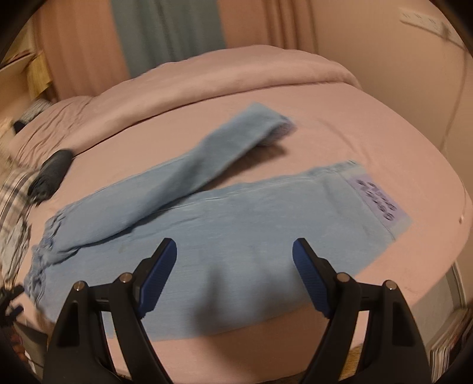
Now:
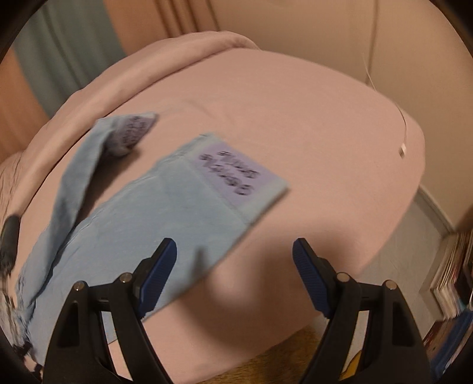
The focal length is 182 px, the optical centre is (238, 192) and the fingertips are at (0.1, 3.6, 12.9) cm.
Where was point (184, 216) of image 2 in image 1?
[349, 223]
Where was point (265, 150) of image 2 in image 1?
[396, 192]
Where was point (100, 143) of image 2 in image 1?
[269, 126]
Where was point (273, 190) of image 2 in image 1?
[405, 222]
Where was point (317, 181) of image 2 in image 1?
[424, 224]
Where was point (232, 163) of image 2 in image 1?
[379, 194]
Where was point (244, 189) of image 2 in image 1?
[389, 216]
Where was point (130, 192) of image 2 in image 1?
[288, 185]
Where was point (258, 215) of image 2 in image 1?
[398, 236]
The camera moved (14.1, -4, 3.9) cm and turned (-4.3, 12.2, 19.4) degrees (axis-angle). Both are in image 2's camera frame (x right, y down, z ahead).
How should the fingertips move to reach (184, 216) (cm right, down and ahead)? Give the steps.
Match in image 1: (349, 223)
Lens distortion: too large to triangulate
Depth by eye ~ 16.5 cm
Right of the camera ~ -5.0 cm
Down from the camera ~ 2.3 cm
From the fingertips = (right, down, depth) - fingertips = (-5.0, 2.3, 16.5) - (0.1, 3.6, 12.9) = (-5.1, -1.3, 3.6) cm
Between the fingers? no
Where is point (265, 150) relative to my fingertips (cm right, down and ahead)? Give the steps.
Match in image 1: (396, 192)
Lens distortion: too large to triangulate
Depth by eye ~ 19.2 cm
Right of the camera ~ 3.0 cm
Down from the camera ~ -4.6 cm
From the fingertips = (right, down, depth) - fingertips = (3.0, -4.6, 19.2) - (0.1, 3.6, 12.9) = (2.9, -8.2, 6.3) cm
Between the fingers? no
